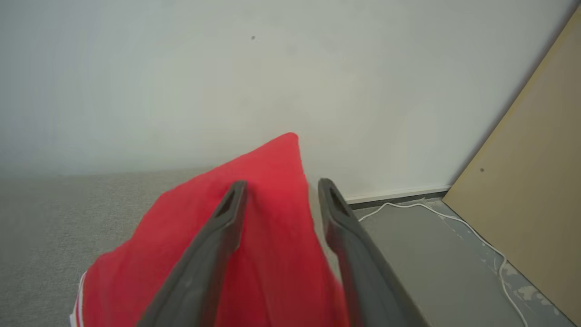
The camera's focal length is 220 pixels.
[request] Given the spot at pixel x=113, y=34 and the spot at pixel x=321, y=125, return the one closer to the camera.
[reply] spot at pixel x=113, y=34
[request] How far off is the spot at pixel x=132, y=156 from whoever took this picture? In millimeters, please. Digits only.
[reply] 441
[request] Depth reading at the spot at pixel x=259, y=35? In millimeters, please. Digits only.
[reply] 376
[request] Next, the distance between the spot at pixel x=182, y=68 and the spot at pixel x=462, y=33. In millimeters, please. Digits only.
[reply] 580
